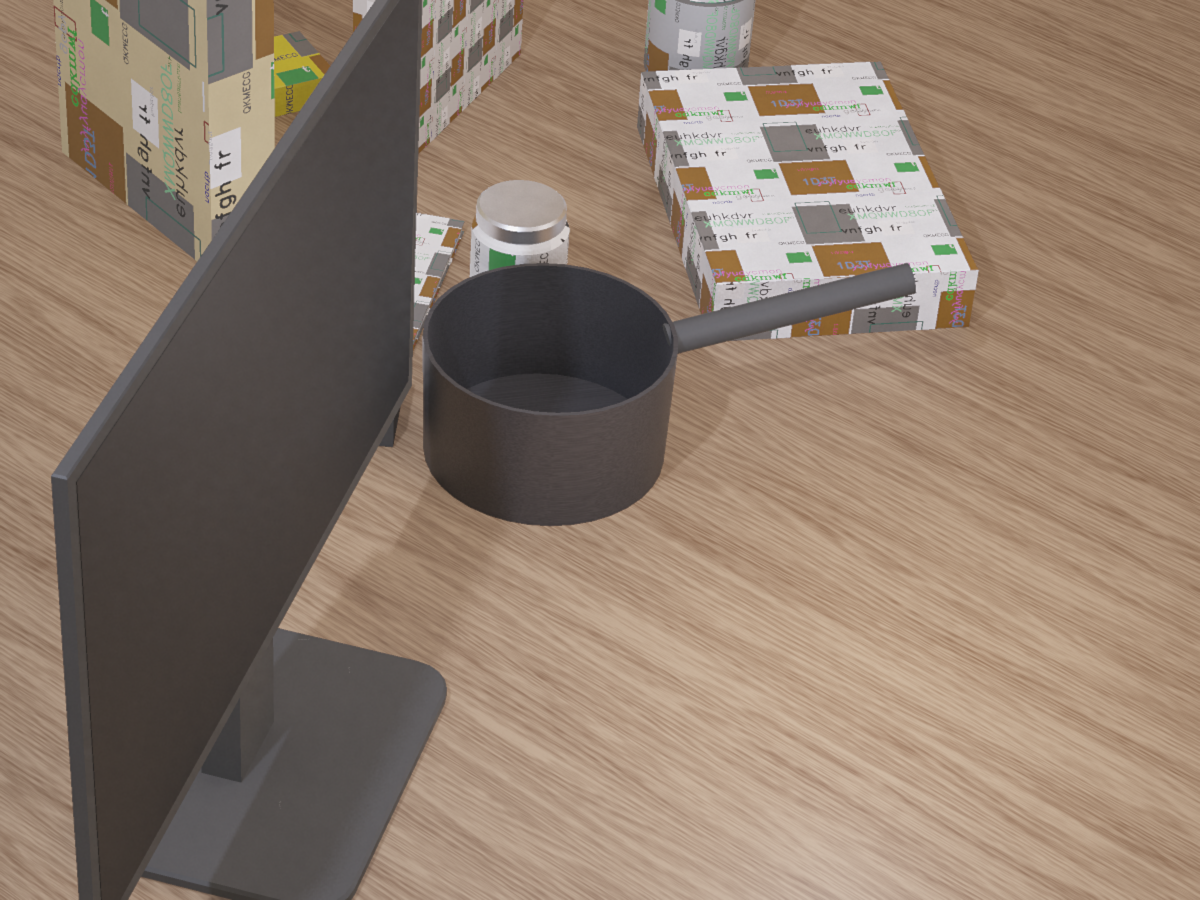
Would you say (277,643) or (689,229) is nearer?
(277,643)

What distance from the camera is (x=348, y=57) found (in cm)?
167.7

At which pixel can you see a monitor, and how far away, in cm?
(246,519), 167.2 cm

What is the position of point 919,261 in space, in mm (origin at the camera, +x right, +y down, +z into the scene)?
(230, -136, 2207)

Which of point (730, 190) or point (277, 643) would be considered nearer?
point (277, 643)

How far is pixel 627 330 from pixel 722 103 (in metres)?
0.319

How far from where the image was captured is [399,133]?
180.8cm

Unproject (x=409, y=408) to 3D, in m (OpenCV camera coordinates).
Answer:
(-0.132, -0.029, 2.122)

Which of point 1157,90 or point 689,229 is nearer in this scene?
point 689,229

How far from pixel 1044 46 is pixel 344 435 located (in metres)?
0.950

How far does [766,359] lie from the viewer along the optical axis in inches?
86.28

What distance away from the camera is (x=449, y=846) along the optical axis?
5.901ft

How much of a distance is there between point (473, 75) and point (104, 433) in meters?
1.050

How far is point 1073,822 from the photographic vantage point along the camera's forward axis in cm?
184.5

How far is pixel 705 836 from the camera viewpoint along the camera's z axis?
1.818m

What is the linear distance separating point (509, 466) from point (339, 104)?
394 millimetres

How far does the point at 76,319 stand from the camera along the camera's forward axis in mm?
2179

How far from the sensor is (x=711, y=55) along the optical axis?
2433mm
